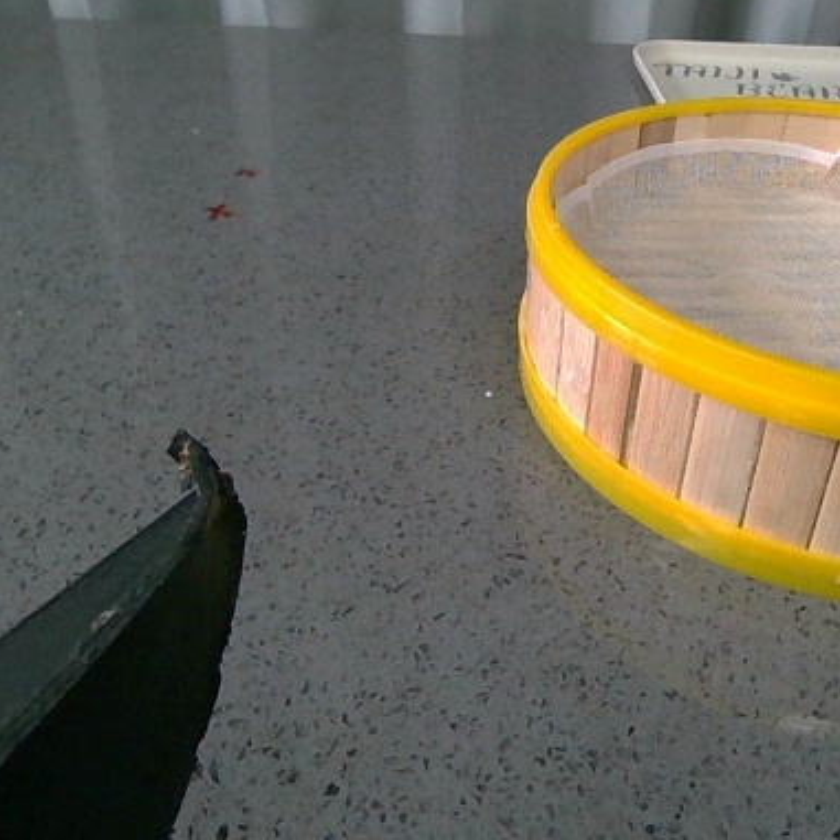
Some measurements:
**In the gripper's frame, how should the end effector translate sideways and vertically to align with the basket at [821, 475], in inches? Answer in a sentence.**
Aligning the claw with the basket at [821, 475] in the end effector's frame takes 2.5 inches right and 2.8 inches down.

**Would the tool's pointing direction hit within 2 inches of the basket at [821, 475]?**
No.

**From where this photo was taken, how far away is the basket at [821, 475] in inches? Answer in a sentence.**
The camera sees the basket at [821, 475] at a depth of 8.5 inches.

